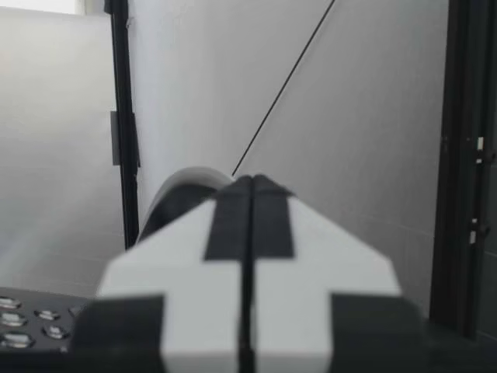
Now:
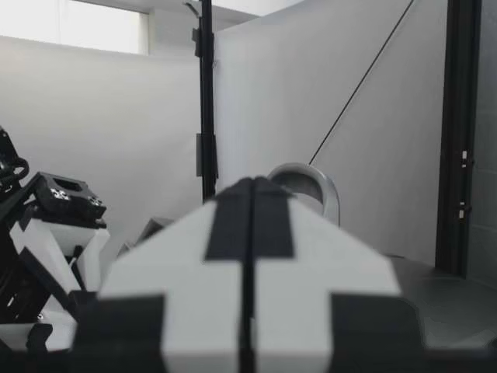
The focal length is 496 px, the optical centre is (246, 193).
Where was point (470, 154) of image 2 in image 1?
[489, 144]
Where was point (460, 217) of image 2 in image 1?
[472, 242]
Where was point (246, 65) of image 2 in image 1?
[166, 23]
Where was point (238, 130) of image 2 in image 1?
[160, 107]
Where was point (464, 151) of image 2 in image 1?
[480, 137]
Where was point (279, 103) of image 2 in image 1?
[207, 71]
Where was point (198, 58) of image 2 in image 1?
[109, 15]
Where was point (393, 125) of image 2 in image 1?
[360, 98]
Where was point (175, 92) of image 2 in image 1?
[83, 59]
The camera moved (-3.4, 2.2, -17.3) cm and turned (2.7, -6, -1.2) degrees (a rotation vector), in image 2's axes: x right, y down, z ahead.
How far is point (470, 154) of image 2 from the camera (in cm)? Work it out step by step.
Match in image 1: (489, 144)
Lens distortion: small
Corrected for the turn = (489, 144) rotated by (-2.7, 6, 1.2) degrees = (557, 171)
Disparity in x = 557 − 470 = 87 px
Pixels from centre = 557 − 246 = 311 px
Depth = (focal length × move right − pixels from centre × move ahead) / disparity = (496 × (-3.4) − 311 × (-17.3)) / 87 = (-1686.4 − (-5380.3)) / 87 = 3693.9 / 87 = 42.5 cm
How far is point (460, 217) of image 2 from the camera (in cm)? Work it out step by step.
Match in image 1: (472, 242)
Lens distortion: small
Corrected for the turn = (472, 242) rotated by (-2.7, 6, 1.2) degrees = (538, 275)
Disparity in x = 538 − 460 = 78 px
Pixels from centre = 538 − 246 = 292 px
Depth = (focal length × move right − pixels from centre × move ahead) / disparity = (496 × (-3.4) − 292 × (-17.3)) / 78 = (-1686.4 − (-5051.6)) / 78 = 3365.2 / 78 = 43.1 cm
